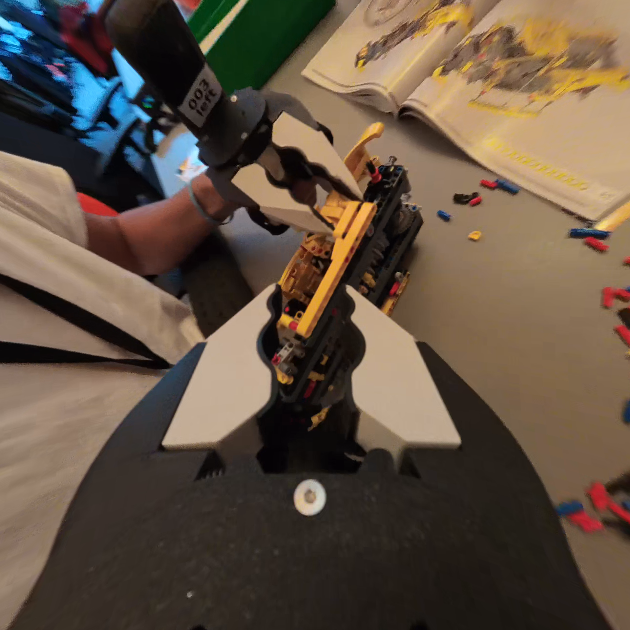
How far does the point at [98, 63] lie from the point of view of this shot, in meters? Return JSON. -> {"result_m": 2.190}
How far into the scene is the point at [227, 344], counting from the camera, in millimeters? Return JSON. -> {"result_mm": 93}
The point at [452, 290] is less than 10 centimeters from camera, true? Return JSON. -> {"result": false}
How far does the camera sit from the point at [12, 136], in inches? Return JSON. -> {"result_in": 34.8}
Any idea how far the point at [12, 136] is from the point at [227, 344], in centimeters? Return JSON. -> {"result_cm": 140.0}
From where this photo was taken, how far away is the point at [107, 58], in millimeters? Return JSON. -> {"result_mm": 2175}
